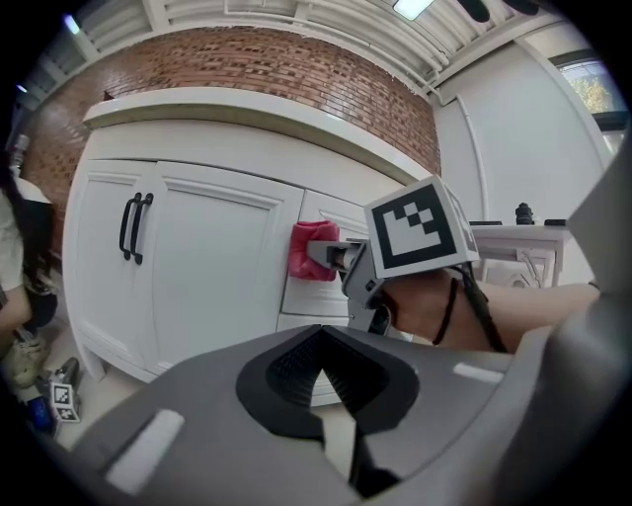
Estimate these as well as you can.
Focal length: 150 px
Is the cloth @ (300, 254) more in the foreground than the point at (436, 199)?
No.

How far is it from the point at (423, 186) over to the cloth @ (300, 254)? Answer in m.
0.180m.

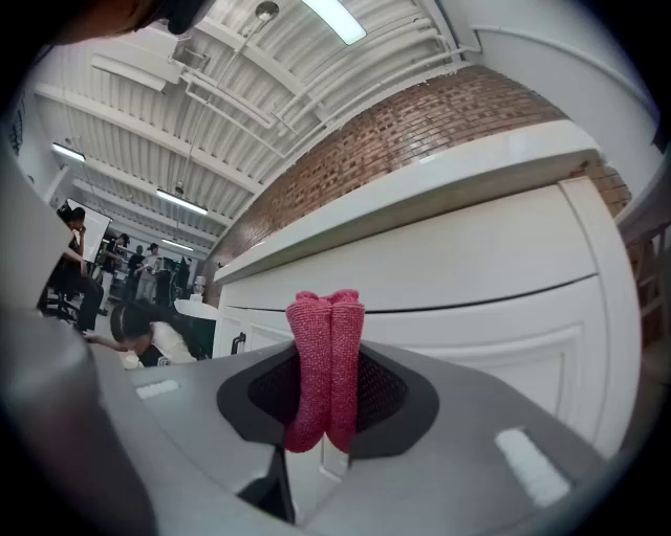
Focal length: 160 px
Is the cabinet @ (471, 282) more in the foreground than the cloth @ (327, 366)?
No.

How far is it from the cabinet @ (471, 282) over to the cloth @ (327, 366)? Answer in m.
0.135m.

